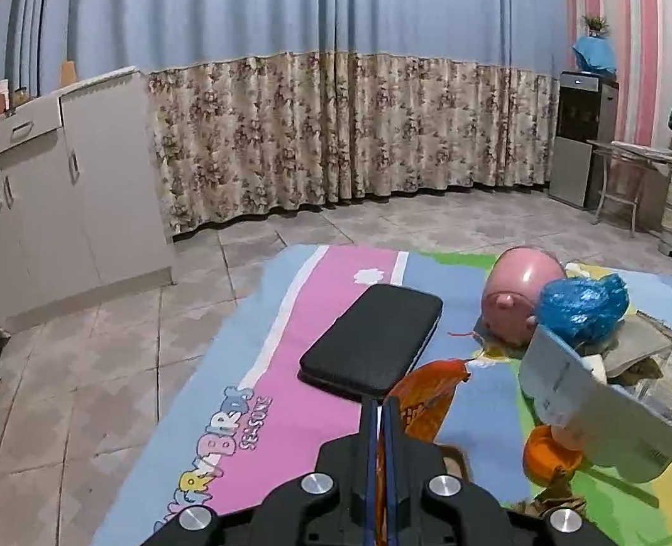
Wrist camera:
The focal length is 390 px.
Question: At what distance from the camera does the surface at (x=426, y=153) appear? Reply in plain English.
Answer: About 251 cm.

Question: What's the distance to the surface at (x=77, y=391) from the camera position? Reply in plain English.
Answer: It's about 99 cm away.

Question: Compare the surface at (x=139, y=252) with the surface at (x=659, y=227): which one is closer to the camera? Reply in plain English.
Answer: Closer: the surface at (x=139, y=252)

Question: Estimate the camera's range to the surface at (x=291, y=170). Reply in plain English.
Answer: 223 cm, roughly.

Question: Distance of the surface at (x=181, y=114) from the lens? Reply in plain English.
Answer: Estimated at 187 cm.

